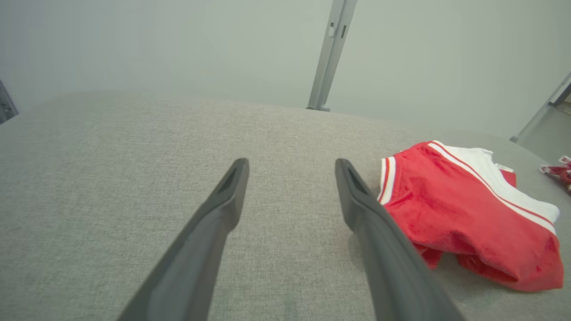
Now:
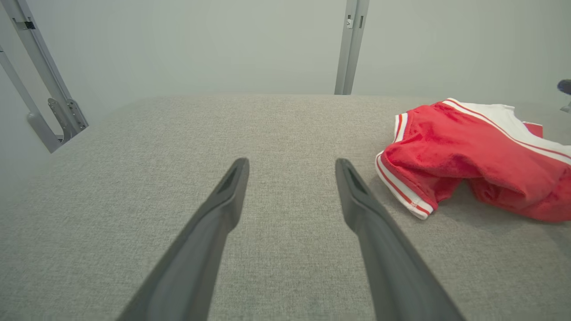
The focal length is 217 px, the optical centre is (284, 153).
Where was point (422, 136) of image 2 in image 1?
[413, 195]
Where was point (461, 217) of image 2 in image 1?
[444, 288]
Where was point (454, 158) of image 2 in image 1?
[451, 234]
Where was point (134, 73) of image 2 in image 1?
[77, 54]
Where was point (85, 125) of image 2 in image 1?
[13, 109]
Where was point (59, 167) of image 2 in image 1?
out of view
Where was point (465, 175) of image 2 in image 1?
[459, 252]
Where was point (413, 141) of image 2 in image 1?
[404, 202]
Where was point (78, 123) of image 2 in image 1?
[3, 105]
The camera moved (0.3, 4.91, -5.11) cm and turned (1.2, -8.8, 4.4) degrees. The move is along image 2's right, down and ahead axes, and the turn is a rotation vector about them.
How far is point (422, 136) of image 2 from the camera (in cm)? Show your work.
In image 1: (413, 195)
Lens distortion: small
Corrected for the turn = (413, 195) rotated by (-1.2, 8.8, -4.4) degrees = (467, 192)
Shift in y = 192 − 136 = 56 px
Pixels from centre = 192 − 153 = 39 px
Depth = (focal length × move down − pixels from centre × move ahead) / shift = (217 × 4.91 − 39 × (-5.11)) / 56 = (1065.47 − (-199.29)) / 56 = 1264.76 / 56 = 22.6 cm
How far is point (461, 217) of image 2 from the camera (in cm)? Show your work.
In image 1: (444, 288)
Lens distortion: too large to triangulate
Depth by eye ≈ 21.2 cm
